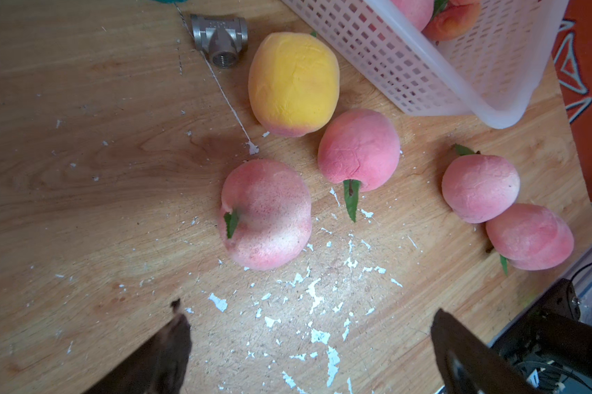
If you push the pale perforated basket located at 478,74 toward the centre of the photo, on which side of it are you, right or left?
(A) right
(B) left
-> (A)
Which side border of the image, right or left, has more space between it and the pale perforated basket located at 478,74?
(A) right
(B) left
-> (B)
